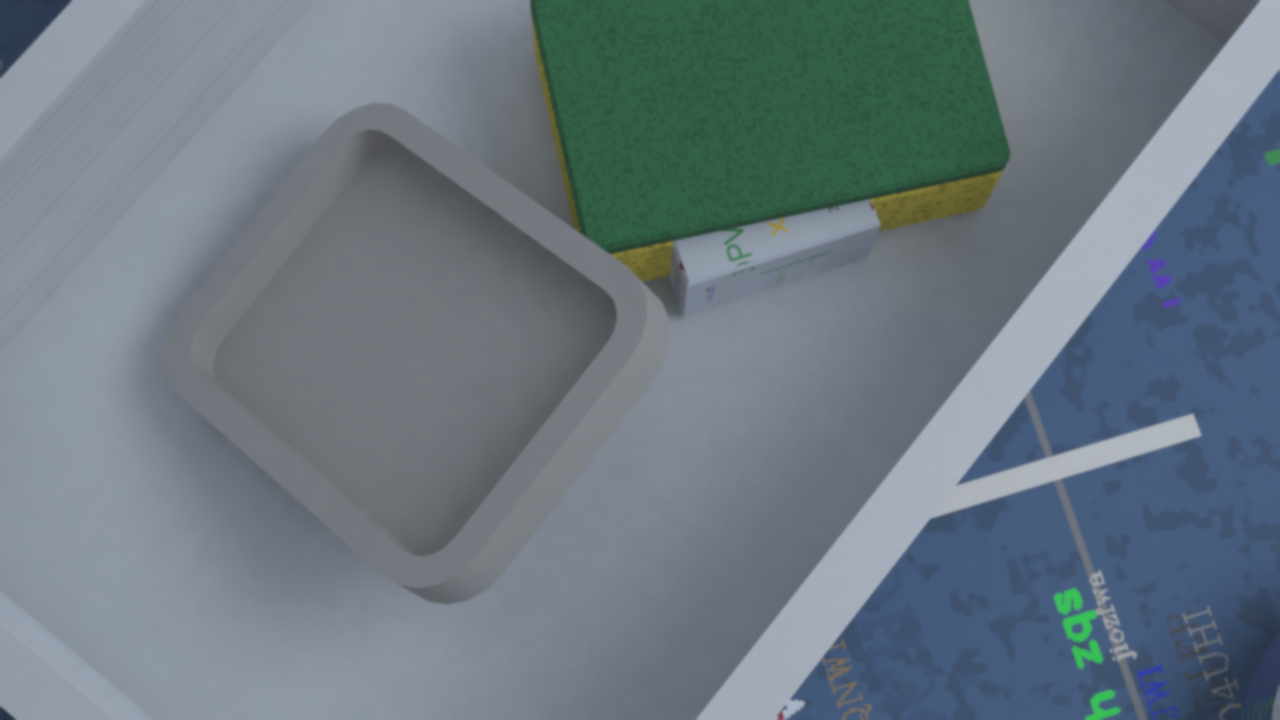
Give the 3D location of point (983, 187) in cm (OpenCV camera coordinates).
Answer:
(7.7, -3.9, 50.5)

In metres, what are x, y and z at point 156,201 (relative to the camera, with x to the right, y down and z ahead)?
(-0.112, -0.037, 0.523)

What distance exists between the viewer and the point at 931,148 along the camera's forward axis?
1.613ft

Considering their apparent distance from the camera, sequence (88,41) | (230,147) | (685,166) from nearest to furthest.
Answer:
(88,41), (685,166), (230,147)

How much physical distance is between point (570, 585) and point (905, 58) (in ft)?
0.45

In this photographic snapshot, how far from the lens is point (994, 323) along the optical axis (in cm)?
51.8

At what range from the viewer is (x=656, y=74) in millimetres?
495

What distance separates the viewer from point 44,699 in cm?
42.5

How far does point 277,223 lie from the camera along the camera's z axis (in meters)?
0.50

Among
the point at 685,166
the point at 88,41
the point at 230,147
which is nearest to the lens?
the point at 88,41

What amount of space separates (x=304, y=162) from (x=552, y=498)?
0.340ft

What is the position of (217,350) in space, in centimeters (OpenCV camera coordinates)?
(-9.5, -0.2, 50.9)

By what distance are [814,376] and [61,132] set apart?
0.572 ft

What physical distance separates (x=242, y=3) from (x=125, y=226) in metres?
0.06

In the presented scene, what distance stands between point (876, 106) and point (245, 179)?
14.8 centimetres

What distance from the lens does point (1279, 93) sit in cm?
53.5

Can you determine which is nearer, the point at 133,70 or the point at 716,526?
the point at 133,70

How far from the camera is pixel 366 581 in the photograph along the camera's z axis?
50.3 centimetres

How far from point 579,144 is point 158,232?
0.342 ft

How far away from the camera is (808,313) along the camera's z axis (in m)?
0.52

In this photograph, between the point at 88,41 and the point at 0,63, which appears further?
the point at 0,63

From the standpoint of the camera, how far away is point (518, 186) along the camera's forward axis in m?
0.53
